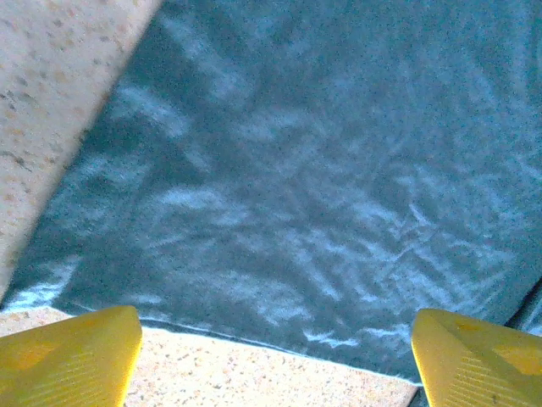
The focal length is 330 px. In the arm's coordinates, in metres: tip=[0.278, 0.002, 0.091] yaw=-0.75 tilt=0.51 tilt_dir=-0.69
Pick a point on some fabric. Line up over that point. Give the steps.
Fabric: at (300, 174)
Spot straight below the gripper: (192, 209)
Error right in the picture ≈ 0.060 m
Error up in the picture ≈ 0.008 m
Picture right, in the arm's axes = (cos(yaw), sin(yaw)) = (cos(-0.75), sin(-0.75)) = (0.732, -0.682)
Picture up, in the arm's axes = (-sin(yaw), cos(yaw)) = (0.682, 0.732)
Move = error right × picture right + error up × picture up = 0.060 × (0.732, -0.682) + 0.008 × (0.682, 0.732) = (0.049, -0.035) m
New position = tip + move = (0.278, 0.002) + (0.049, -0.035) = (0.327, -0.033) m
Length of the move = √(0.049² + (-0.035)²) = 0.060 m
Lined up to begin with (within 0.02 m)? 0.060 ≥ 0.02, so no
